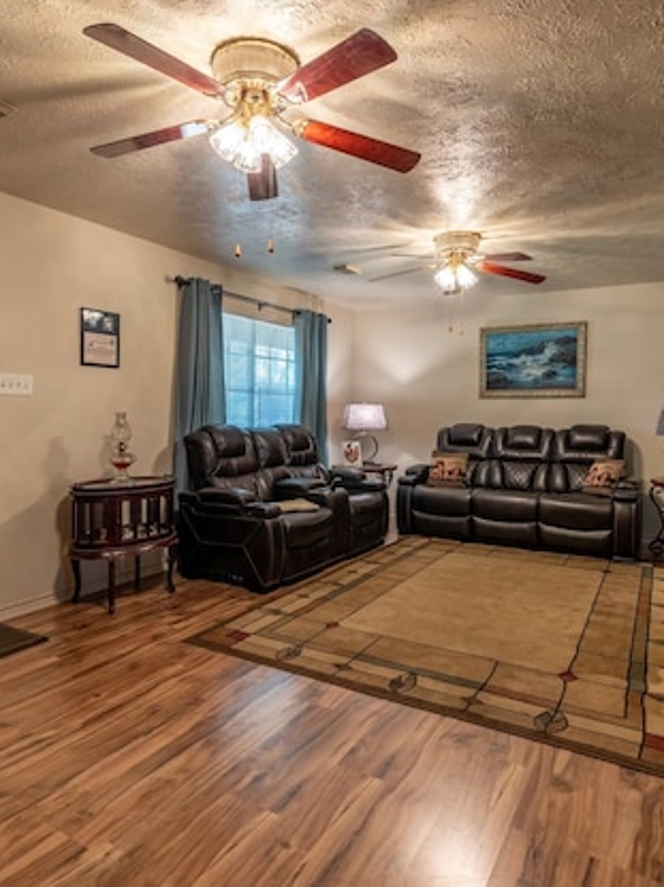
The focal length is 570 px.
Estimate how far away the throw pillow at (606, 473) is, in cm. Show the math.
Endpoints: (585, 475), (623, 474)
Real size: about 33.4 cm
Size in pixels = sqrt((623 - 585)^2 + (475 - 474)^2) = 38 px
Depth = focal length * real size / size in pixels = 570 * 33.4 / 38 = 501.0 cm
